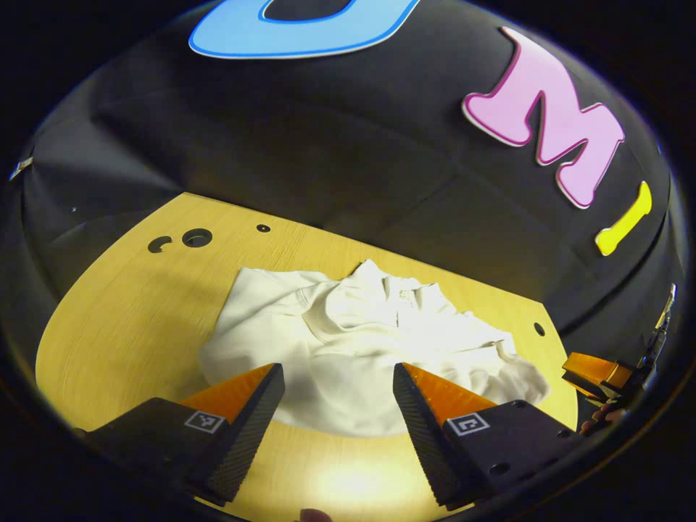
Prompt: How far away does the white garment @ (356,341) sit from the point where this was shot? No need to be exact.
Response: About 29 cm.

Prompt: Identify the one closer to the camera: the point at (438,241) or the point at (260,332).
Response: Should be the point at (260,332).

Prompt: Which is nearer to us in this shot, the point at (171,135) or the point at (514,143)?
Response: The point at (514,143).

Prompt: what depth is the point at (229,132) at
No need to be exact.
Response: Close to 28 cm.

Prompt: Can you measure the white garment @ (356,341) to the point at (229,132)? No need to be exact.
Response: ~40 cm

Prompt: distance from camera to the point at (161,285)? No need to be exact.
Response: It's 25 cm away.

Prompt: How far from the camera would you say the point at (204,133) is? No need to be exact.
Response: It's about 28 cm away.

Prompt: So how far is the point at (204,133) from the point at (260,332)? No need to be exact.
Response: It comes to 36 cm.

